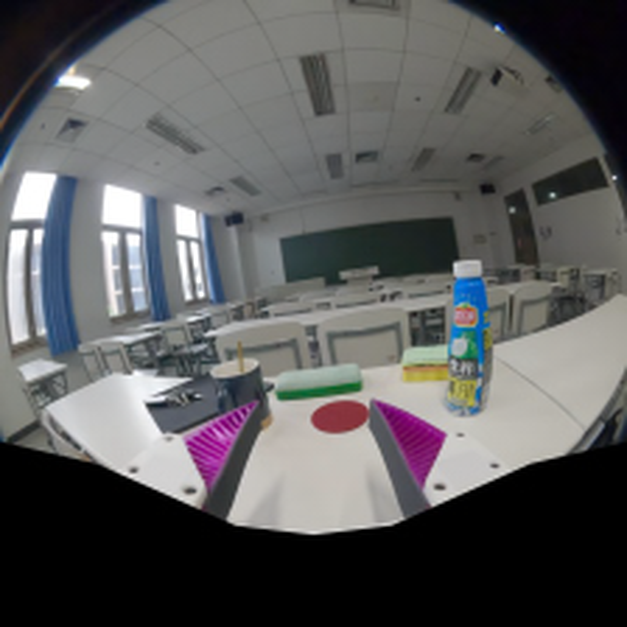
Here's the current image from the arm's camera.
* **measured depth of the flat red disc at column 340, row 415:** 1.2 feet
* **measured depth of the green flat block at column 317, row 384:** 1.4 feet
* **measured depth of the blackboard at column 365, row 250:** 18.3 feet
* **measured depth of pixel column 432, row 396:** 1.2 feet
